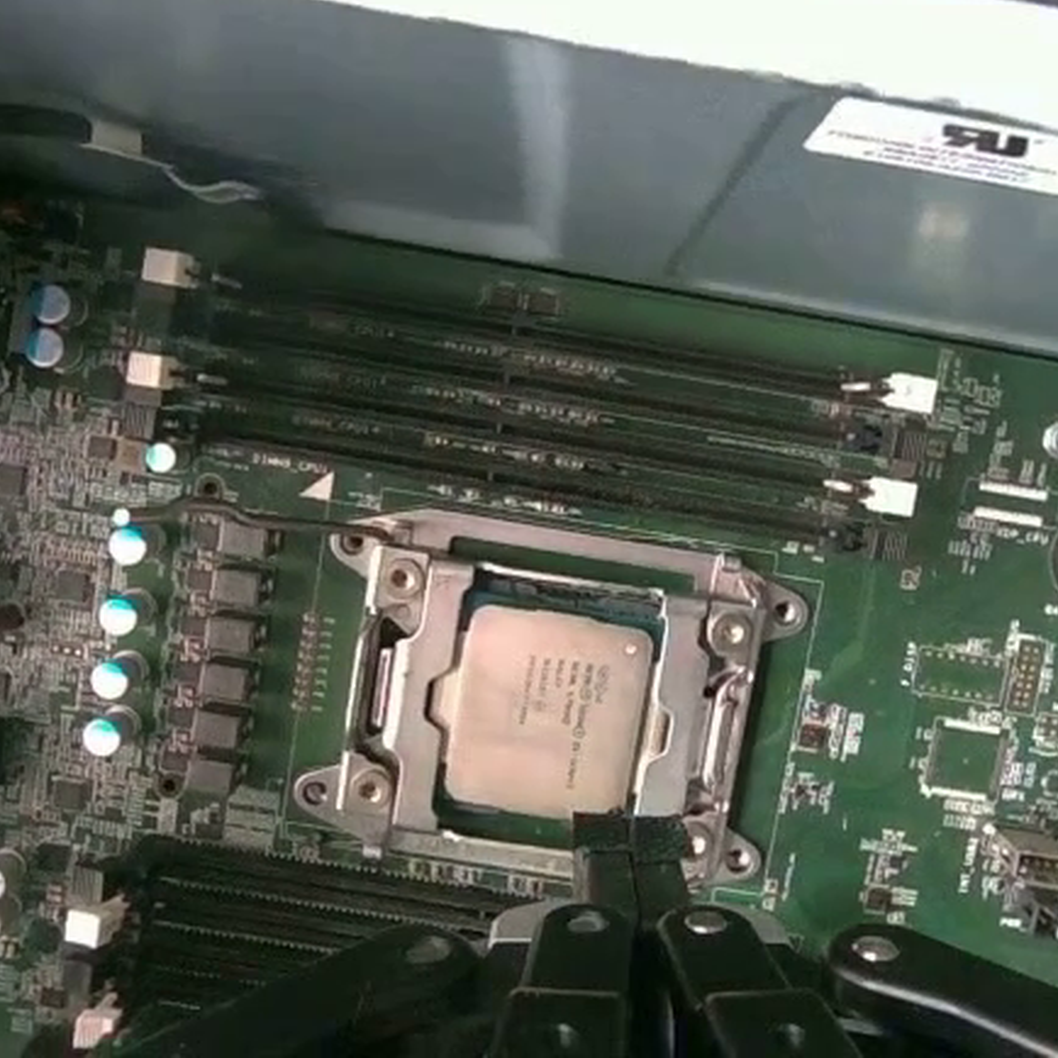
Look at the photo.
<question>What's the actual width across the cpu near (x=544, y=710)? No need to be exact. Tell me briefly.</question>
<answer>Around 44 millimetres, I'd say.</answer>
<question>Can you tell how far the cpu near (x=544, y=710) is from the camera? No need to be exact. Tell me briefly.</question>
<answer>I'd estimate 205 millimetres.</answer>
